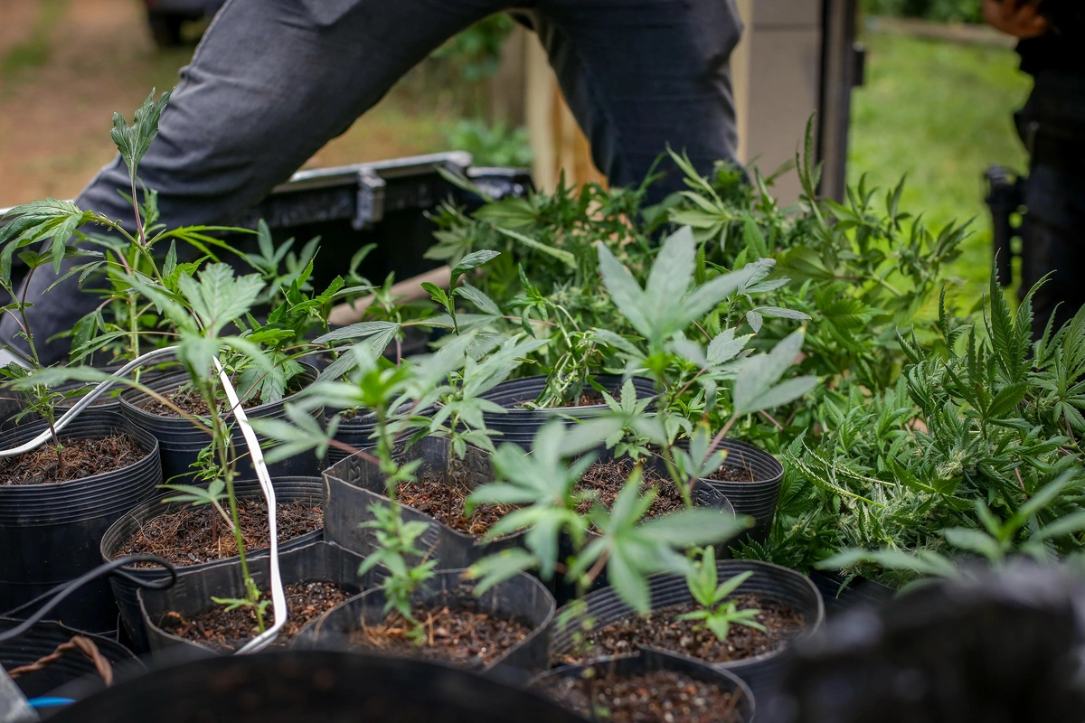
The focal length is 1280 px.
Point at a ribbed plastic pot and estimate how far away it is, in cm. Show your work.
Location: (680, 594)
Edge pixels: (559, 614), (824, 612)
Size in pixels = sqrt((824 - 559)**2 + (614 - 612)**2) = 265 px
Real size ~ 17.2 cm
Depth = focal length * real size / size in pixels = 1280 * 17.2 / 265 = 83.1 cm
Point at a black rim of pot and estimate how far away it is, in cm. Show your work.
Location: (444, 586)
Edge pixels: (298, 633), (554, 614)
Size in pixels = sqrt((554 - 298)**2 + (633 - 614)**2) = 257 px
Real size ~ 16.3 cm
Depth = focal length * real size / size in pixels = 1280 * 16.3 / 257 = 81.2 cm
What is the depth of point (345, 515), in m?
0.910
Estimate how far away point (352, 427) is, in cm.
107.5
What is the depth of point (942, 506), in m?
0.970
